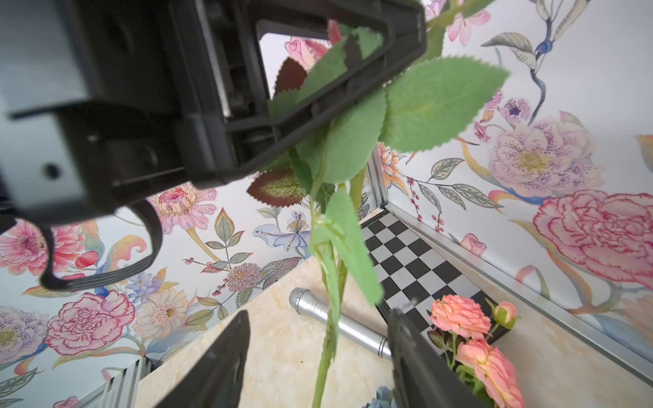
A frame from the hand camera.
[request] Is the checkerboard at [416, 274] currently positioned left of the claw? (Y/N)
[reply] N
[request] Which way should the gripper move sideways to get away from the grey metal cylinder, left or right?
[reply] right
